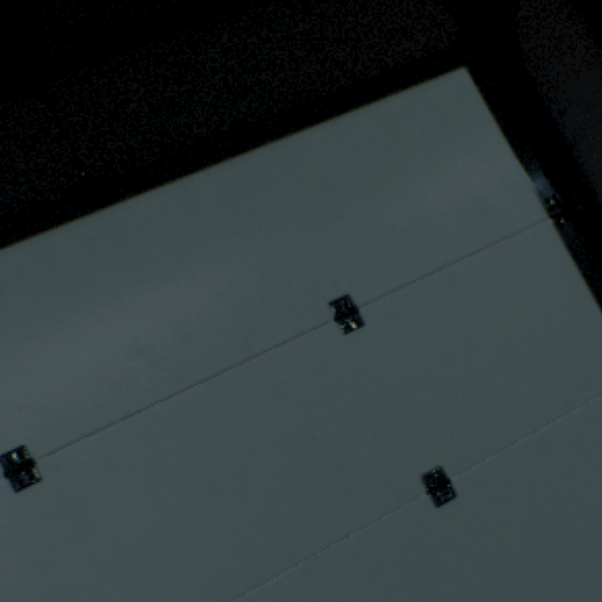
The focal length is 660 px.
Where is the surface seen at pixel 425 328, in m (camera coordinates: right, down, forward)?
(0.34, 0.08, 1.81)

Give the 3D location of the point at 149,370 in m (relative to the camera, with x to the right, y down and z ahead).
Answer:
(-0.38, 0.18, 1.66)

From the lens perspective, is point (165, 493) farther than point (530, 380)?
No

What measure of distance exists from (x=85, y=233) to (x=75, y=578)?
0.85 meters

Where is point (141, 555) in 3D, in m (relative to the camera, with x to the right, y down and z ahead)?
(-0.38, 0.61, 1.51)

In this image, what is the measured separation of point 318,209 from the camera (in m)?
1.88

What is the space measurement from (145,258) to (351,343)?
573 millimetres

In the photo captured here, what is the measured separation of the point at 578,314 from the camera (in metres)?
1.89

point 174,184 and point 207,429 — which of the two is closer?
point 207,429

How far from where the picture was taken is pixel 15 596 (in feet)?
4.72

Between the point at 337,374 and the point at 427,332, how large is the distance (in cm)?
28

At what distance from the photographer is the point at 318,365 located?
1728 mm

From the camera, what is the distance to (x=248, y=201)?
6.09 feet

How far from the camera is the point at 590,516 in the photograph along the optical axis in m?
1.69

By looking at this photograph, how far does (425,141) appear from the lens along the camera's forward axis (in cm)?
200

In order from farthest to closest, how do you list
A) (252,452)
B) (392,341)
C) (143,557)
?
(392,341) → (252,452) → (143,557)

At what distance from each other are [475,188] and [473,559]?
1.04 meters

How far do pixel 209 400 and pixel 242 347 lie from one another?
16cm

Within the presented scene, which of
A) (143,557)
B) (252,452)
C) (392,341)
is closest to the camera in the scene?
(143,557)

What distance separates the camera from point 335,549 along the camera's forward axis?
157cm

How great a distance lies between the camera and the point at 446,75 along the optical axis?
2.08 meters

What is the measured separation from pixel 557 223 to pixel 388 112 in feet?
1.91

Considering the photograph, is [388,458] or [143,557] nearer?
[143,557]
